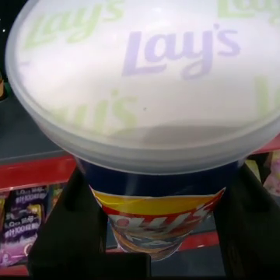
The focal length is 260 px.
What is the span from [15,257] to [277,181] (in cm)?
74.9

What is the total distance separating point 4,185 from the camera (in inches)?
14.67

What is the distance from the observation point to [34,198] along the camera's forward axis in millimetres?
760

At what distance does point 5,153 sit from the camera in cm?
37.4

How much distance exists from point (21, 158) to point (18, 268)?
44.4 cm

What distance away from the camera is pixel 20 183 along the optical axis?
1.225 ft

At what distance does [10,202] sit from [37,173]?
1.584 ft

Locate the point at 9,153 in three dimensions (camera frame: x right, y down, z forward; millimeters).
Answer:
(-193, 20, 373)

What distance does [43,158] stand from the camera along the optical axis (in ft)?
1.20

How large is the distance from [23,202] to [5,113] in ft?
1.35

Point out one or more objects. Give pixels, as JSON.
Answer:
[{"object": "blue chip can", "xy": [162, 116]}]

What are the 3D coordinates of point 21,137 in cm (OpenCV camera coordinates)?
(-18.6, -0.4, 39.6)

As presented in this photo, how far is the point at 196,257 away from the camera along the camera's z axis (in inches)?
39.03

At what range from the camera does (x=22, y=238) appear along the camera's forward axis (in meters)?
0.69

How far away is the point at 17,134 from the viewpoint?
399 mm
